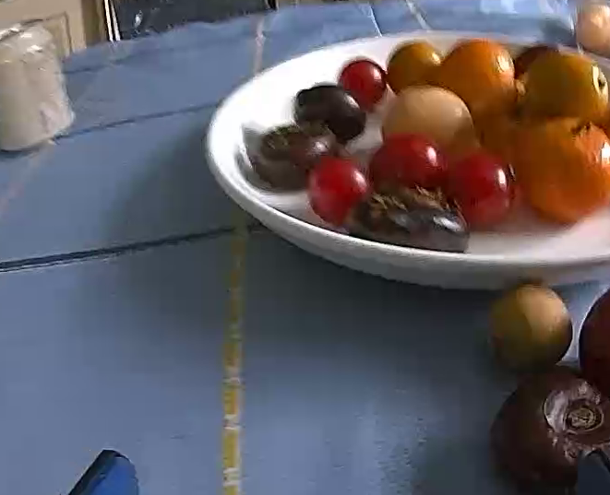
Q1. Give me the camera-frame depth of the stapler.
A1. I can't answer that: there isn't a stapler in the photo.

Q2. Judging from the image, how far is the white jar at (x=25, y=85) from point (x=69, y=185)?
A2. 10.0 cm

